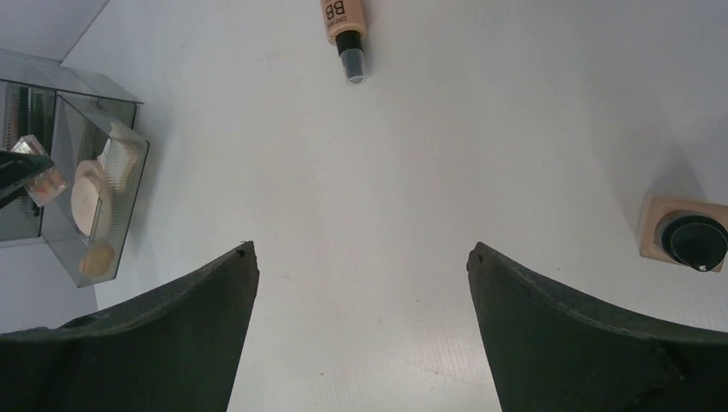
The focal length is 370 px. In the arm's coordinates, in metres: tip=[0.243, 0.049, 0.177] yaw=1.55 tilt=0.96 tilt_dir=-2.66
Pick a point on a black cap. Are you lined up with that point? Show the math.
Black cap: at (694, 239)
Spot straight below the gripper: (489, 211)
Error right in the image: about 0.111 m
Error up in the image: about 0.003 m
Image right, in the arm's axes = (cos(yaw), sin(yaw)) = (cos(1.55), sin(1.55)) = (0.021, 1.000)
Image up, in the arm's axes = (-sin(yaw), cos(yaw)) = (-1.000, 0.021)
Move = error right * image right + error up * image up = 0.111 * (0.021, 1.000) + 0.003 * (-1.000, 0.021) = (-0.001, 0.111) m
Target = tip + move = (0.243, 0.049) + (-0.001, 0.111) = (0.242, 0.160) m
Length of the move = sqrt((-0.001)^2 + 0.111^2) = 0.111 m
Lined up (within 0.02 m)? 0.111 >= 0.02, so no
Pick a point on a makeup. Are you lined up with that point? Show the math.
Makeup: at (344, 21)
Spot straight below the gripper: (489, 211)
Error right in the image: about -0.120 m
Error up in the image: about 0.162 m
Image right, in the arm's axes = (cos(yaw), sin(yaw)) = (cos(1.55), sin(1.55)) = (0.021, 1.000)
Image up, in the arm's axes = (-sin(yaw), cos(yaw)) = (-1.000, 0.021)
Move = error right * image right + error up * image up = -0.120 * (0.021, 1.000) + 0.162 * (-1.000, 0.021) = (-0.165, -0.117) m
Target = tip + move = (0.243, 0.049) + (-0.165, -0.117) = (0.078, -0.068) m
Length of the move = sqrt((-0.165)^2 + (-0.117)^2) = 0.202 m
Lined up (within 0.02 m)? 0.202 >= 0.02, so no
